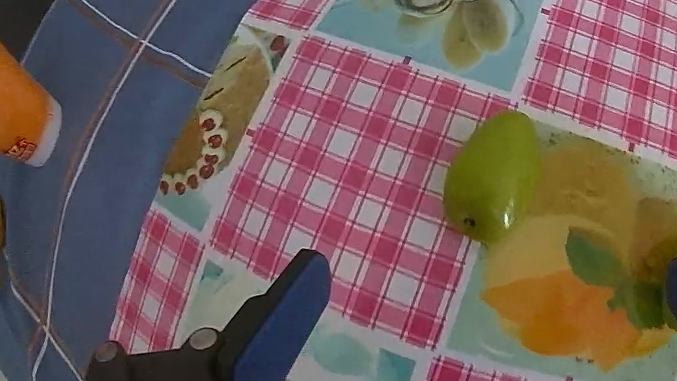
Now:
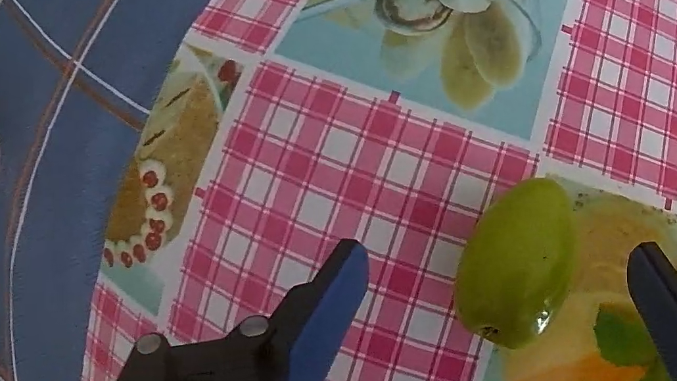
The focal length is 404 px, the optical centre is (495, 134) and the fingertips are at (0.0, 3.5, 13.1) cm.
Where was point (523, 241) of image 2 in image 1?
[495, 159]
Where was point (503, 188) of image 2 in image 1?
[489, 127]
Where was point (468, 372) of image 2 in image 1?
[455, 275]
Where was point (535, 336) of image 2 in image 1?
[504, 232]
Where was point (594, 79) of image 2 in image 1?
[567, 49]
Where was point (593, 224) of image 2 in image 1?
[563, 158]
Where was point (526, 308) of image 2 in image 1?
[495, 205]
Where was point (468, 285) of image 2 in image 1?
[453, 194]
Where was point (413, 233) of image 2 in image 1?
[417, 160]
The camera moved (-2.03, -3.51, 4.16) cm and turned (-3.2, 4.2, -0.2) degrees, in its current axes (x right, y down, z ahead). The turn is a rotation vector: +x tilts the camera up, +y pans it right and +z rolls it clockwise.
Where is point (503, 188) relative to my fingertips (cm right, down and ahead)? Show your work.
Same point in image 1: (489, 127)
Lens distortion: small
With the camera's turn undone = (489, 127) rotated by (3.2, -4.2, 0.2) degrees = (459, 104)
Parallax in y = 104 - 188 = -84 px
Pixels from centre = 104 - 134 = -30 px
Depth = (focal length * move down - pixels from centre * move ahead) / parallax = (404 * (-3.51) - (-30) * 4.16) / (-84) = (-1418.04 - (-124.8)) / (-84) = -1293.24 / (-84) = 15.4 cm
Right of the camera = (x - centre x) * depth / focal length = (503 - 495) * 15.4 / 404 = 0.3 cm
Down from the camera = (y - centre y) * depth / focal length = (188 - 134) * 15.4 / 404 = 2.1 cm
From the fingertips = (right, down, depth) - fingertips = (0.3, 2.1, 15.4) - (0.0, 3.5, 13.1) = (0.3, -1.4, 2.3) cm
If I closed now, would that point be between the fingertips? no
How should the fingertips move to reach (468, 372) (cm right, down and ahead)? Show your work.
Same point in image 1: (455, 275)
Lens distortion: too large to triangulate
Depth ~ 13.0 cm
Right of the camera ~ -1.0 cm
Down from the camera ~ 8.7 cm
From the fingertips = (right, down, depth) - fingertips = (-1.0, 8.7, 13.0) - (0.0, 3.5, 13.1) = (-1.0, 5.2, -0.1) cm
If I closed now, would that point be between the fingertips? no
